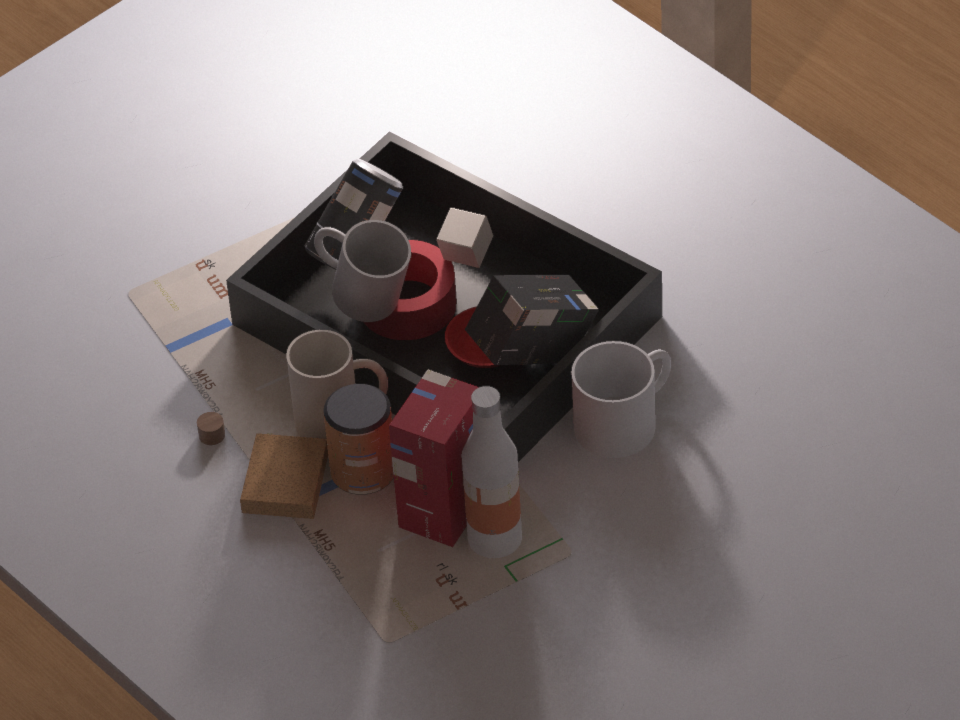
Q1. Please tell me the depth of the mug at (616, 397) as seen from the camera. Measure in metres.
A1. approximately 4.4 m

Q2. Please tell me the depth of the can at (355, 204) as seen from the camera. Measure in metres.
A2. approximately 4.4 m

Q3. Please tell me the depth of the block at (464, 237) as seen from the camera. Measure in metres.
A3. approximately 4.4 m

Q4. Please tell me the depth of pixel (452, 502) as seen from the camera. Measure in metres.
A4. approximately 4.2 m

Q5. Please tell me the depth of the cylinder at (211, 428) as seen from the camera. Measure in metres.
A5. approximately 4.4 m

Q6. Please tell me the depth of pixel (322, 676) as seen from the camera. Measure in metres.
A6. approximately 4.1 m

